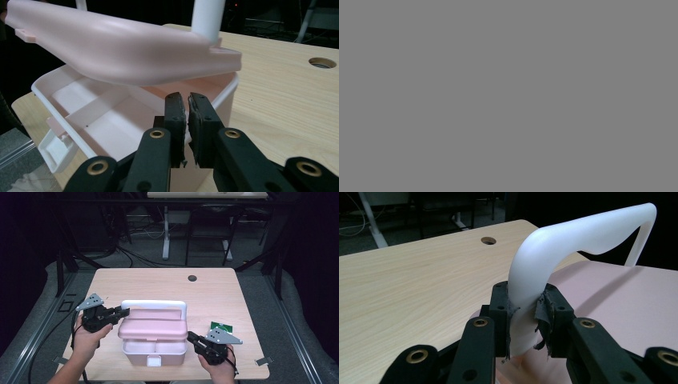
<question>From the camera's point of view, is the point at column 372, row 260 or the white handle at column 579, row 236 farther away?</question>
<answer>The point at column 372, row 260.</answer>
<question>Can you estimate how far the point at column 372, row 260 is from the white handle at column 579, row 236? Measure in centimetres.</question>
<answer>About 47.7 cm.</answer>
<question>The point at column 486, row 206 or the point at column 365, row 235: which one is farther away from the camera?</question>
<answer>The point at column 486, row 206.</answer>
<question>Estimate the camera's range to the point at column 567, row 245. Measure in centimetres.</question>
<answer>About 9.0 cm.</answer>
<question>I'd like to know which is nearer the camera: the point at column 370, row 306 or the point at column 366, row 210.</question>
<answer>The point at column 370, row 306.</answer>
